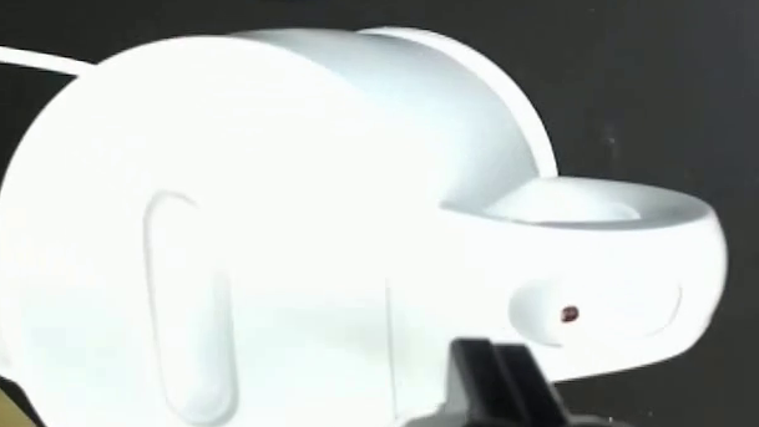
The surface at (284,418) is 18.4 cm above the table.
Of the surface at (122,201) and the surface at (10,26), the surface at (122,201) is higher.
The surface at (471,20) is 0.0 cm above the table.
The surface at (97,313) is 17.9 cm above the table.
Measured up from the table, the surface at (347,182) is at 17.7 cm.
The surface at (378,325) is 18.1 cm above the table.
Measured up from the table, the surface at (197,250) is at 17.8 cm.
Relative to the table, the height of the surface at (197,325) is 18.0 cm.
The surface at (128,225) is 17.8 cm above the table.
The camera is 36.6 cm above the table.
